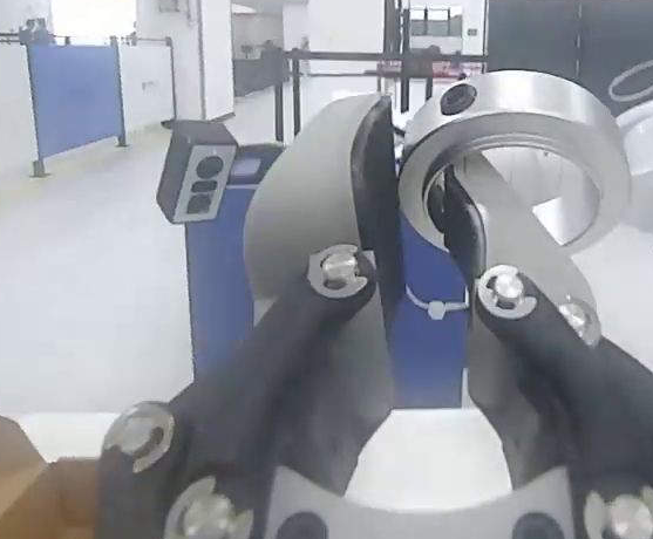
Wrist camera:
Question: Seen from the camera, which is farther off, the point at (x=141, y=391) or the point at (x=15, y=75)?
Answer: the point at (x=15, y=75)

Question: Depth reading at the point at (x=54, y=127) (meters)?
Answer: about 4.82 m

Question: Find the depth of the point at (x=219, y=106). [meters]
Answer: about 6.49 m

Question: how far is it the point at (x=494, y=291) to the point at (x=312, y=336)
[meters]
Answer: about 0.03 m

Question: From the point at (x=219, y=106), how far is the point at (x=141, y=391) (meters)?
Answer: about 5.01 m

Question: Less than 0.052 m from the camera: is that where the point at (x=312, y=336) is? Yes or no?
Answer: no

